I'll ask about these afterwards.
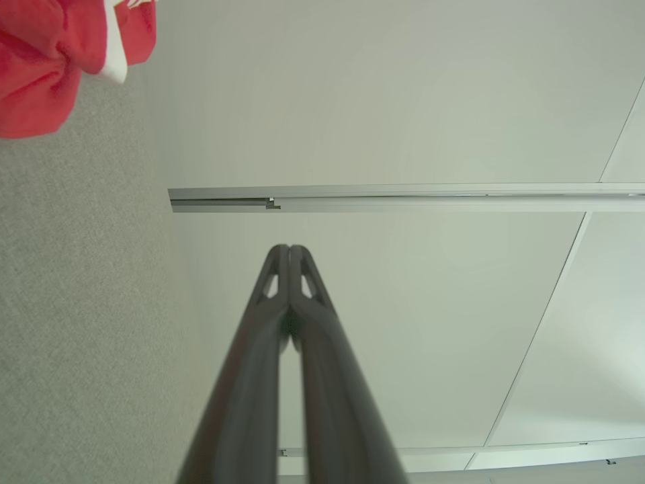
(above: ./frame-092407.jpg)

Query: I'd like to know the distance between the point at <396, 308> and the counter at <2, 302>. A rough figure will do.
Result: 868 millimetres.
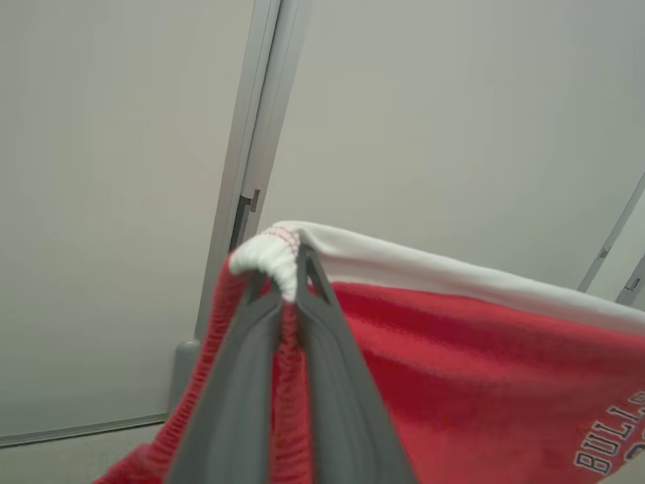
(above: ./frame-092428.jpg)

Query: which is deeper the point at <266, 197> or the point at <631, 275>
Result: The point at <631, 275>.
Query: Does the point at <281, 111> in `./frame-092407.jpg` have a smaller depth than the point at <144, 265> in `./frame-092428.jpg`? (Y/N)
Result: N.
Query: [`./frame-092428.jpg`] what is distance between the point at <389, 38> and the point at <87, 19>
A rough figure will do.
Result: 365 millimetres.
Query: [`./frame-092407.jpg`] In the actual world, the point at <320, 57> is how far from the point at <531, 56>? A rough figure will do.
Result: 407 millimetres.
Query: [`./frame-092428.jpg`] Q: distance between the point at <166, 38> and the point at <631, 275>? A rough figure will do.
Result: 1174 millimetres.
